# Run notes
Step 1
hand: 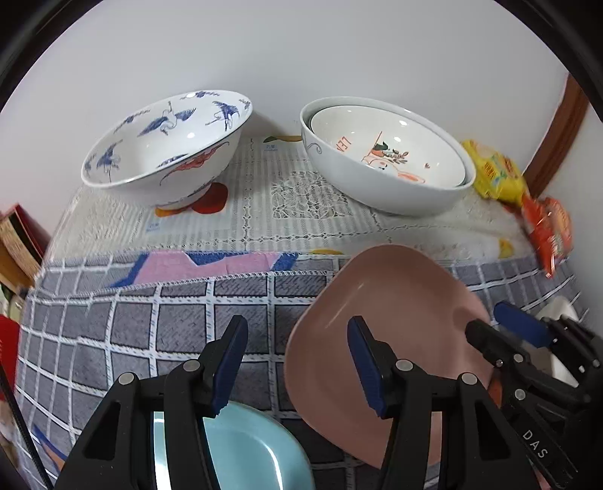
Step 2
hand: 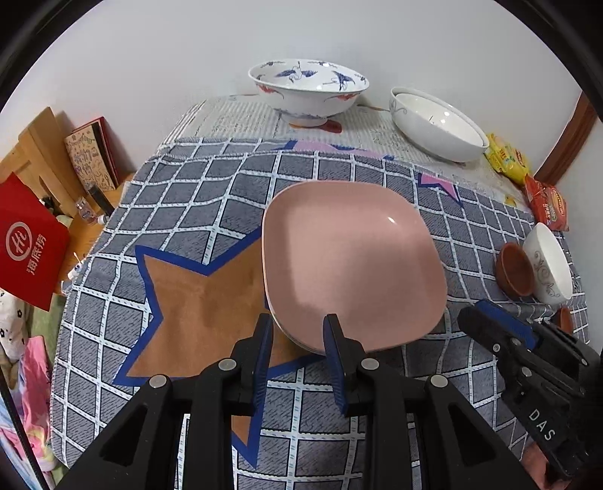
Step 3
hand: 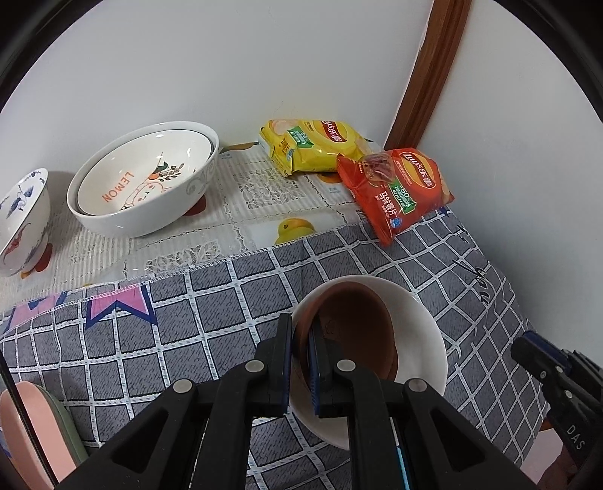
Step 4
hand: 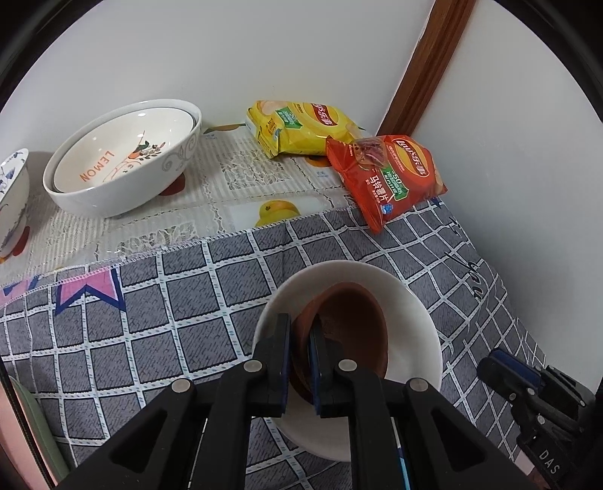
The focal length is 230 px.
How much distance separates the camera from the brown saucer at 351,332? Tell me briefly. The brown saucer at 351,332 sits about 140mm away.
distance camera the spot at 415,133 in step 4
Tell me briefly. It's roughly 443mm from the lens.
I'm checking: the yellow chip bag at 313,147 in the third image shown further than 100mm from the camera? Yes
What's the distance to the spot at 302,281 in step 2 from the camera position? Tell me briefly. 173mm or so.
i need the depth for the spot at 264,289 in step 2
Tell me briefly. Maybe 182mm.
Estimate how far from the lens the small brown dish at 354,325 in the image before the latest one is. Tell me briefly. Estimated at 139mm.
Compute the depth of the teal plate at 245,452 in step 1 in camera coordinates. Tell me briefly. I'd say 94mm.
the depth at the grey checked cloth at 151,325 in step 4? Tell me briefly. Looks like 147mm.
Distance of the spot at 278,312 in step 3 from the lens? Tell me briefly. The depth is 198mm.
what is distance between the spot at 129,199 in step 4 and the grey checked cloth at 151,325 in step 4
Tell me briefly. Estimated: 110mm.
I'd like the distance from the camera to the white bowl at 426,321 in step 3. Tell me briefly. About 156mm.
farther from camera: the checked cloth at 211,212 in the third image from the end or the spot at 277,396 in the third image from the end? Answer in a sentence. The farther one is the checked cloth at 211,212 in the third image from the end.
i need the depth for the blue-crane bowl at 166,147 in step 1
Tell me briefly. Roughly 232mm.
